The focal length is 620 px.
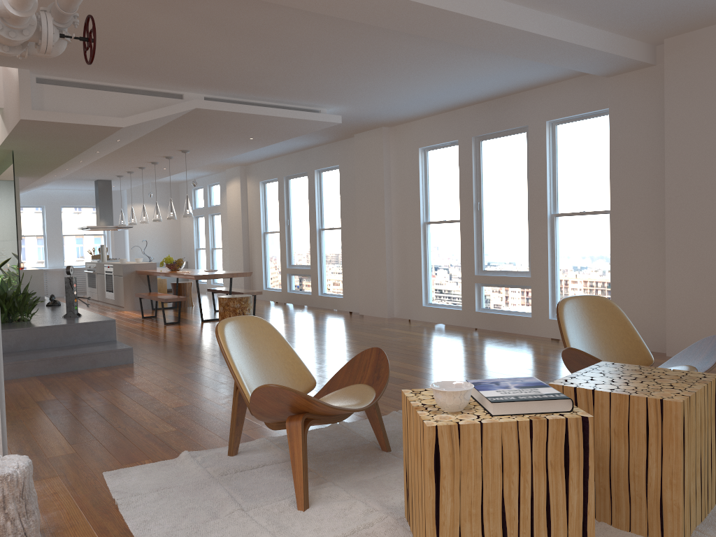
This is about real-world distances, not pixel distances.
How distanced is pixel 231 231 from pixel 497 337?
25.0 feet

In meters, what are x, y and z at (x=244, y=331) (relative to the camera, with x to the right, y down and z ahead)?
(-0.58, 0.32, 3.18)

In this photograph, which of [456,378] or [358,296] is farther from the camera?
[358,296]

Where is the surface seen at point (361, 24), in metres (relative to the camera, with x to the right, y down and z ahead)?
(0.02, -1.80, 4.57)

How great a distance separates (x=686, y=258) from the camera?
17.6ft

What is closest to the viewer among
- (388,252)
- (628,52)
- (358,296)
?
(628,52)

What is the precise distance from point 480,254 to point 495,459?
5.75m

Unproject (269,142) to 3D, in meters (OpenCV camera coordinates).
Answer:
(-1.24, -1.76, 8.71)

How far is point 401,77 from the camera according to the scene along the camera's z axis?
6121 mm

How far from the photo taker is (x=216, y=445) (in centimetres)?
343

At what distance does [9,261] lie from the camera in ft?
25.6

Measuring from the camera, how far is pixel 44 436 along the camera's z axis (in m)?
3.69

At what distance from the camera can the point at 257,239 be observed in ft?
40.5

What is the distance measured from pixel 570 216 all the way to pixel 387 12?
11.0 ft

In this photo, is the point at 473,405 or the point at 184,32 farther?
the point at 184,32

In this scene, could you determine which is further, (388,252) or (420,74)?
(388,252)

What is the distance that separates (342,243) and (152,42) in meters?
5.41

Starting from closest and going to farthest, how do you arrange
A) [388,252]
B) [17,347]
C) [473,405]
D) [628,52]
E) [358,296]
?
[473,405]
[628,52]
[17,347]
[388,252]
[358,296]

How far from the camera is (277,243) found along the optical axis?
11830 mm

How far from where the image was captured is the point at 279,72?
5.79 metres

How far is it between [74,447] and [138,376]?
188 cm

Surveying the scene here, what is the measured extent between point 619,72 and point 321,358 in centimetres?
390

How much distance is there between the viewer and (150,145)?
28.2ft
